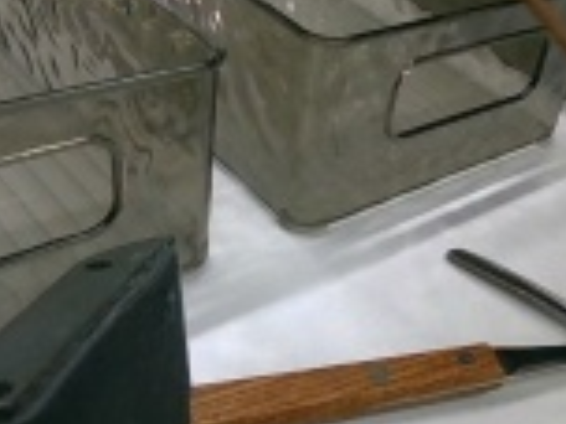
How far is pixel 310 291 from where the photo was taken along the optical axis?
26.8 cm

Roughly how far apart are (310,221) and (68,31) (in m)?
0.111

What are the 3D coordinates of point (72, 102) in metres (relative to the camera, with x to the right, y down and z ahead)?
(-0.049, -0.026, 0.207)

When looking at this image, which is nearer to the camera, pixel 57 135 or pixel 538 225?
pixel 57 135

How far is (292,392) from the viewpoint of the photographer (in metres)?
0.222

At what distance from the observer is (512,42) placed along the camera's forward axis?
311mm

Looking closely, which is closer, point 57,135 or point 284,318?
point 57,135

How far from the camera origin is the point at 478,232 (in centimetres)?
30.1

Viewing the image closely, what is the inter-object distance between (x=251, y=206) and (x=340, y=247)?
38mm

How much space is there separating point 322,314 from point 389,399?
45 mm

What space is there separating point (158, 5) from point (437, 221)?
0.127 meters

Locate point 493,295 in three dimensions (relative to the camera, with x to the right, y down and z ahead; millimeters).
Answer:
(73, 29, 273)

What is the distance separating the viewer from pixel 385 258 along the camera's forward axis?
28.4 centimetres

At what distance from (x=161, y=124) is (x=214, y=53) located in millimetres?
25

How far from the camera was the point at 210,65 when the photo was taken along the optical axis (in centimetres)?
22.7

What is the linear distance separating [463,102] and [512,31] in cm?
3.9

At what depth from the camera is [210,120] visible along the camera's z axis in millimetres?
239

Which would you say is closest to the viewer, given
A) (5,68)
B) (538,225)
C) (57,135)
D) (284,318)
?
(57,135)

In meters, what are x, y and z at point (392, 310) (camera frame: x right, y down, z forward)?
(0.037, 0.033, 0.264)

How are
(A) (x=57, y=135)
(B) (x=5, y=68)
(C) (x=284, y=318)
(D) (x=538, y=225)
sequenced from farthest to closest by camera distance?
(B) (x=5, y=68), (D) (x=538, y=225), (C) (x=284, y=318), (A) (x=57, y=135)

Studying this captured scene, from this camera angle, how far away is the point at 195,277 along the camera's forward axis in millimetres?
271

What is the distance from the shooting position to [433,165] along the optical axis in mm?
315

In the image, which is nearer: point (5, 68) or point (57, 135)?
point (57, 135)
